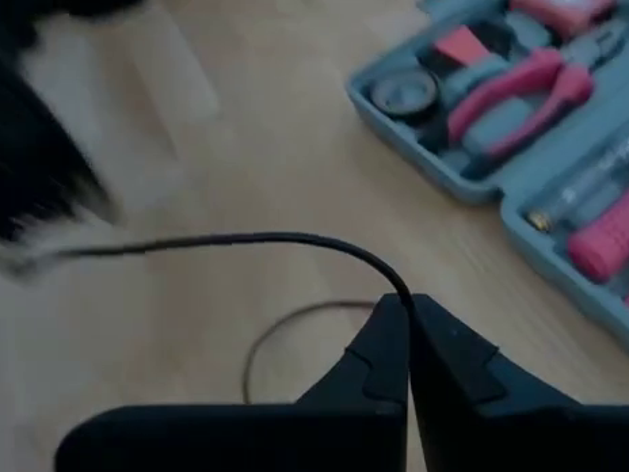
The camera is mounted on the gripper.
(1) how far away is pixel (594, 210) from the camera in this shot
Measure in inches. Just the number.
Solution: 8.1
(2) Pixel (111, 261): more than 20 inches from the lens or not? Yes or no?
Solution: no
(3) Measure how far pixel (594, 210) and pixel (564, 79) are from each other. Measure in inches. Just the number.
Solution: 3.4
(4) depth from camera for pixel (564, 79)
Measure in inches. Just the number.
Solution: 9.6
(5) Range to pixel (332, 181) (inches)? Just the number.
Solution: 10.7
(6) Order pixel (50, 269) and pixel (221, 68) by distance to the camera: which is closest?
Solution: pixel (50, 269)
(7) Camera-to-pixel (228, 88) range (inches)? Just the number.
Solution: 13.2
